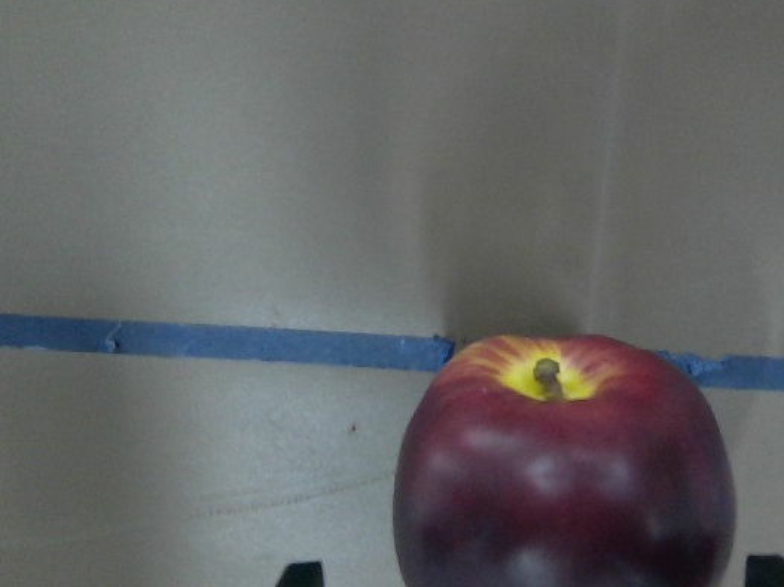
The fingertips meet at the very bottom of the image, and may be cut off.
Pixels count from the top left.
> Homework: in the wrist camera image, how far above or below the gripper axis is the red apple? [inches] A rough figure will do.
Shift 1 inch up to line up.
